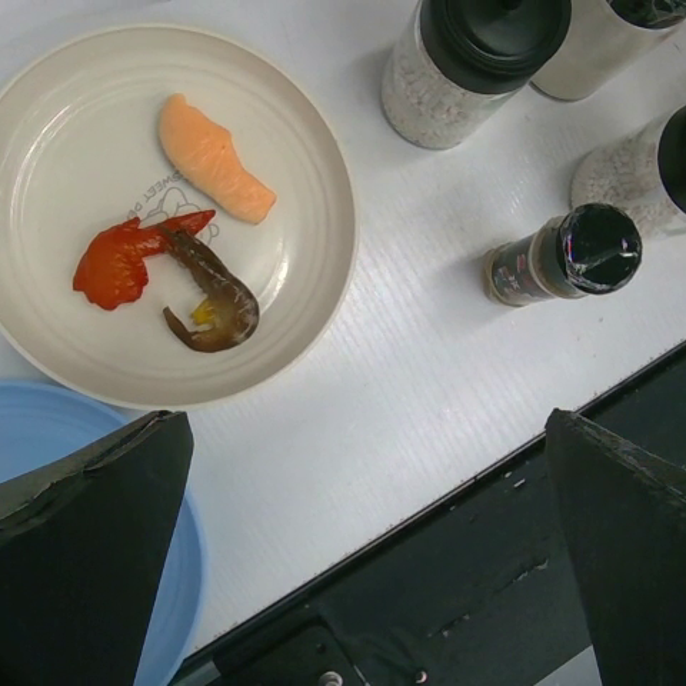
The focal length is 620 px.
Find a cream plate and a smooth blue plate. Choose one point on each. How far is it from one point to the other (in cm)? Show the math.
Cream plate: pixel (70, 170), depth ≈ 32.7 cm
Smooth blue plate: pixel (36, 422), depth ≈ 32.6 cm
Gap in the image plane ≈ 13.4 cm
Depth gap = 32.7 - 32.6 = 0.1 cm
Total distance = √(gap in the image plane² + depth gap²) = √(13.4² + 0.1²) = 13.4 cm
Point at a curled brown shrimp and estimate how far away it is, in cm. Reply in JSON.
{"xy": [226, 313], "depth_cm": 33.8}
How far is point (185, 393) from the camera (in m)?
0.331
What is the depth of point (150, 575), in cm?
12.5
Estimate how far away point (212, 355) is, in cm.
34.2
